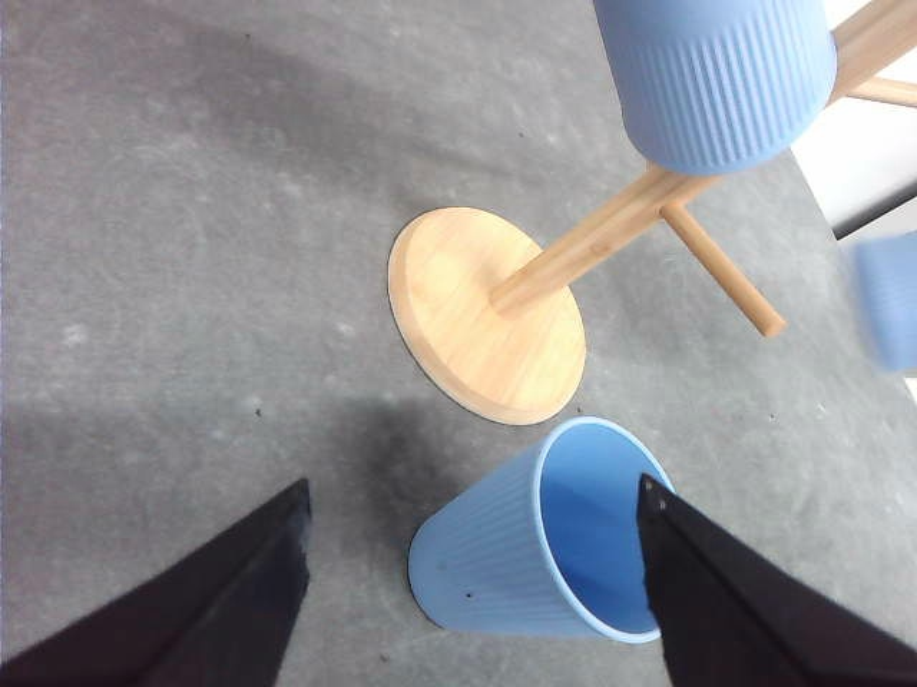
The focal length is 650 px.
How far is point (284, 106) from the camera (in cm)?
39.4
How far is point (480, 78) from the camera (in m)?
0.542
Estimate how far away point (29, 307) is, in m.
0.262
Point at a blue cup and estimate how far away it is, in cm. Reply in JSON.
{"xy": [533, 554], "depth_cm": 22.9}
